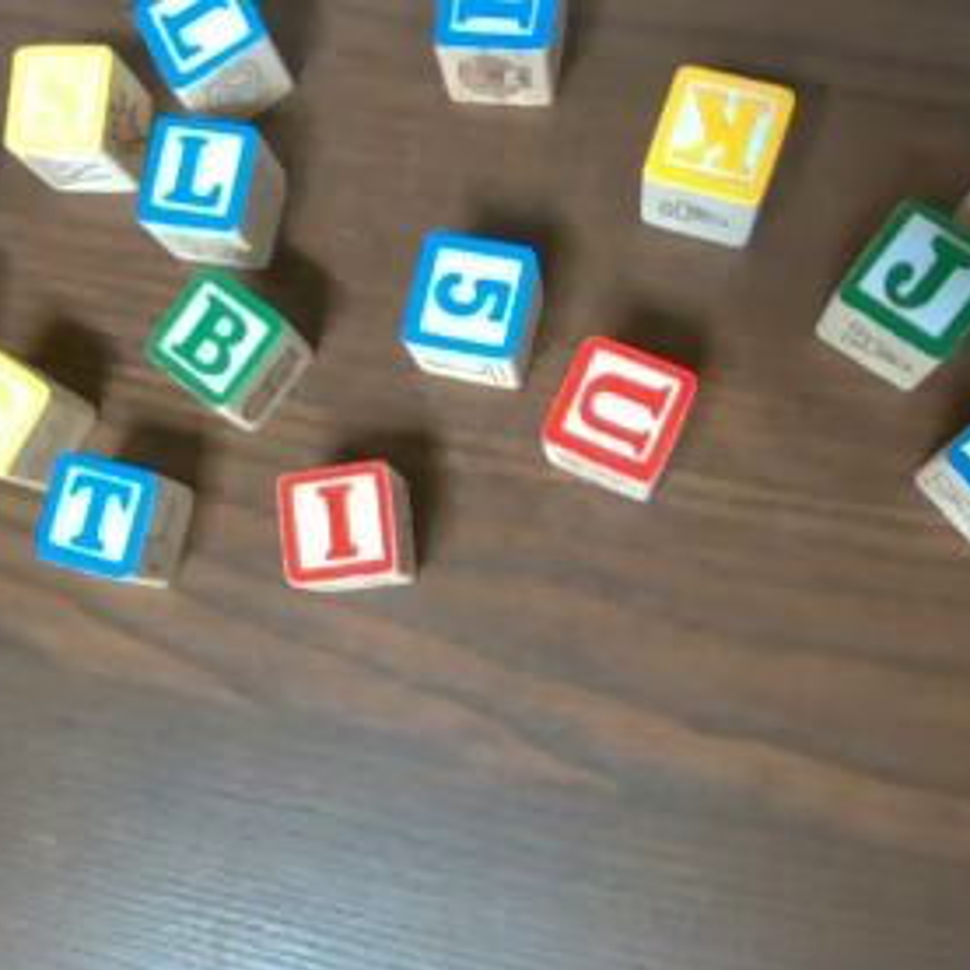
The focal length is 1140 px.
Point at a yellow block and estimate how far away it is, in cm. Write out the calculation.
Position in the image: (723, 127)
Opposite edges: (663, 115), (779, 154)
Size in the image = √((779 − 663)² + (154 − 115)²) = 122 px
True size ≈ 3.0 cm
Depth = focal length × true size ÷ size in the image = 1140 × 3.0 ÷ 122 = 28.0 cm
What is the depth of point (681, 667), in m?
0.30
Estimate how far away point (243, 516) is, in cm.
33.2
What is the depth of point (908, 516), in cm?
29.6
